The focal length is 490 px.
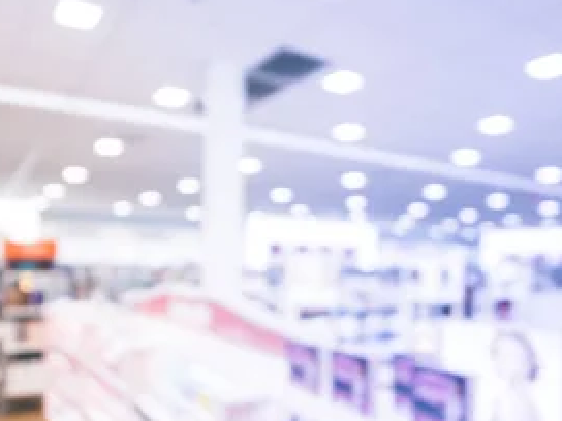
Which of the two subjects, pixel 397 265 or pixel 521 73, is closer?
pixel 521 73

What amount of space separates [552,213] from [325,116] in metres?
12.1

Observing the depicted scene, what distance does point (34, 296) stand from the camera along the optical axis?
5626 mm

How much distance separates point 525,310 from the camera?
3511 mm

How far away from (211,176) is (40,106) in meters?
2.11

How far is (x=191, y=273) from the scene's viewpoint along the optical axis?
9301 millimetres

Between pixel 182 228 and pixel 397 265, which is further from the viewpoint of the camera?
pixel 182 228

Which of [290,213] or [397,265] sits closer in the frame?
[397,265]

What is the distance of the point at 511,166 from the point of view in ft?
30.5

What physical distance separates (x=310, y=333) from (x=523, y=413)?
0.80 m

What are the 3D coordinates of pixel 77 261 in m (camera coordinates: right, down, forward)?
(-3.54, 0.89, 8.06)

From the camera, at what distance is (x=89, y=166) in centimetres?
822

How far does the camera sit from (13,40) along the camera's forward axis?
12.5ft

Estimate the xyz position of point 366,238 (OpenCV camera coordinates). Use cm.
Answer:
(323, 123, 2013)

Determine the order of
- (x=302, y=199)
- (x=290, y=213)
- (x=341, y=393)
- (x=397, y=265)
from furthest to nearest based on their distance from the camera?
(x=290, y=213), (x=302, y=199), (x=397, y=265), (x=341, y=393)

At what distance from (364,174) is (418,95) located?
3934 millimetres

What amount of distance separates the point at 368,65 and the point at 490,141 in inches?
142

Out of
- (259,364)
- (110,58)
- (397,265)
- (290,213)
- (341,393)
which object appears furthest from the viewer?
(290,213)

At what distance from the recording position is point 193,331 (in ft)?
9.18

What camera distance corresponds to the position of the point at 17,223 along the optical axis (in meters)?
12.4

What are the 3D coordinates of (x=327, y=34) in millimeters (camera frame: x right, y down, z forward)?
(308, -1294, 3973)

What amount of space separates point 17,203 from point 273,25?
11249 millimetres

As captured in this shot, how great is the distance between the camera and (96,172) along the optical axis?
874 cm
